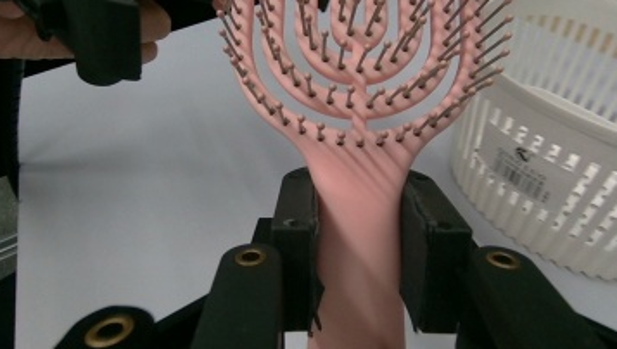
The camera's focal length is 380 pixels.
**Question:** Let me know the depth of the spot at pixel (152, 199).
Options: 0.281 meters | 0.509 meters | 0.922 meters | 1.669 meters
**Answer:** 0.281 meters

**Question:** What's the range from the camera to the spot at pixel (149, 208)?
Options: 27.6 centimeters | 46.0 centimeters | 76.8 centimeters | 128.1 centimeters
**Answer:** 27.6 centimeters

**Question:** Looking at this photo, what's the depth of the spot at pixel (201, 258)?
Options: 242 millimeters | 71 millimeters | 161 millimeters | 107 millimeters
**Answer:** 242 millimeters

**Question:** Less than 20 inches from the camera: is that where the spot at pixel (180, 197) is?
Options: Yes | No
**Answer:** Yes

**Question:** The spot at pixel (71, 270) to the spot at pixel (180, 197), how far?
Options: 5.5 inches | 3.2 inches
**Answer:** 3.2 inches

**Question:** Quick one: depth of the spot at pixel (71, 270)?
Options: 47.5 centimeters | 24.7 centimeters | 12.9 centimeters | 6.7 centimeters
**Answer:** 24.7 centimeters

